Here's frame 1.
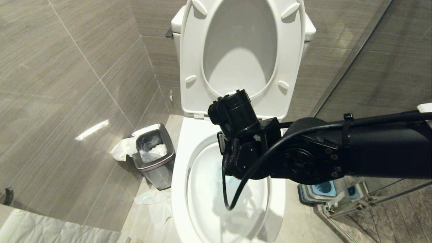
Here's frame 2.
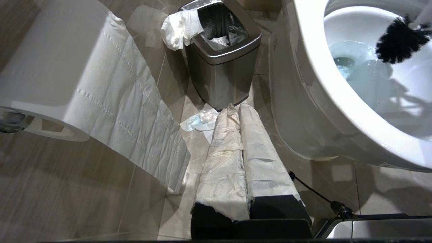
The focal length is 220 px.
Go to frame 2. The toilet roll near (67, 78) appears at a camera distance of 151 millimetres.
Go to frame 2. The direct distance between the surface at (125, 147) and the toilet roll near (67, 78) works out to 95 millimetres.
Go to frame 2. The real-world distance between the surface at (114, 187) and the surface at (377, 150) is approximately 442 millimetres.
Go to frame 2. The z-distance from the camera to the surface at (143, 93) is 244 millimetres.
